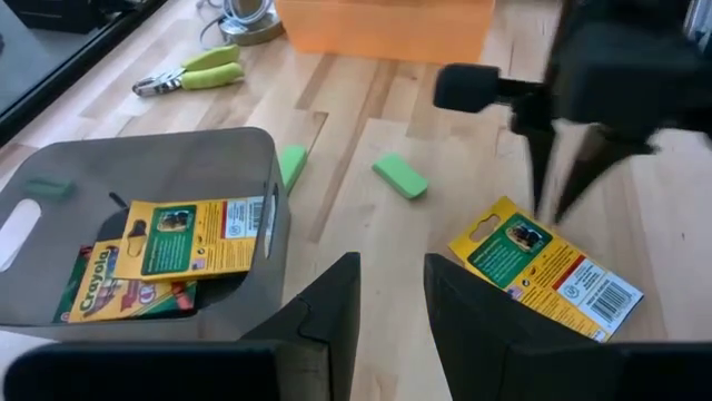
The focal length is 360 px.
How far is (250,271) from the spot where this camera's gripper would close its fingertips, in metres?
0.118

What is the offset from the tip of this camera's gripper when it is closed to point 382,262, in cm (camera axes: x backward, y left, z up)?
(-17.7, -0.8, -2.7)

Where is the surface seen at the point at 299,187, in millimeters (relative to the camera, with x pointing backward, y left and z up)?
(-337, 55, 15)

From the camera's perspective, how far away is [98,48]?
1.631 ft

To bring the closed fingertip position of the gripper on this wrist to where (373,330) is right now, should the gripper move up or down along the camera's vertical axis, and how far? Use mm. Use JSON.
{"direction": "down", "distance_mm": 71}

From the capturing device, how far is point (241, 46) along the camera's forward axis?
0.486 m

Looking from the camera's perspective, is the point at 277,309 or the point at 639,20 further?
the point at 277,309

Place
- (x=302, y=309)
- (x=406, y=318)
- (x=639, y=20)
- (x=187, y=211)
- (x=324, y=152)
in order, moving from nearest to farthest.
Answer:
(x=302, y=309) → (x=639, y=20) → (x=406, y=318) → (x=187, y=211) → (x=324, y=152)

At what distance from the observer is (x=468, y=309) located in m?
0.071

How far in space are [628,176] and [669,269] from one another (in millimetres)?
87

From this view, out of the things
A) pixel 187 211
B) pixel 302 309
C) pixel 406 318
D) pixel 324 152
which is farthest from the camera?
pixel 324 152

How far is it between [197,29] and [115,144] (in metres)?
0.323

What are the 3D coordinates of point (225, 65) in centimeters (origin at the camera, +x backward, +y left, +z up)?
(-45.4, 17.0, 17.5)

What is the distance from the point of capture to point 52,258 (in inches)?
11.08

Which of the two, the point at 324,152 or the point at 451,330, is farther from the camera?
the point at 324,152

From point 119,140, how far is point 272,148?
12.3 centimetres

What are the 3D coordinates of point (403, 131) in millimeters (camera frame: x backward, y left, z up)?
(-366, -45, 73)

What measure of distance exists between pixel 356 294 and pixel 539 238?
230mm

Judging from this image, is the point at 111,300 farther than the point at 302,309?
Yes

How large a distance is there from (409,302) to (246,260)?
0.128 meters

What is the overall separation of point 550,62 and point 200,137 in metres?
0.248

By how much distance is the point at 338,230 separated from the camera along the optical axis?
12.08 inches

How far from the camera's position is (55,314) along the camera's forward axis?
10.90 inches

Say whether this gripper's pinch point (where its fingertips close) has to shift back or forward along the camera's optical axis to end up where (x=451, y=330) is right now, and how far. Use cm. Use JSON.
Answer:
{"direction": "back", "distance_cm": 2.8}

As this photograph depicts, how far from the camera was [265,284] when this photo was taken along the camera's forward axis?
23.1cm

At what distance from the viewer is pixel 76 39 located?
2220mm

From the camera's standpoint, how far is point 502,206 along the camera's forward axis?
0.294 m
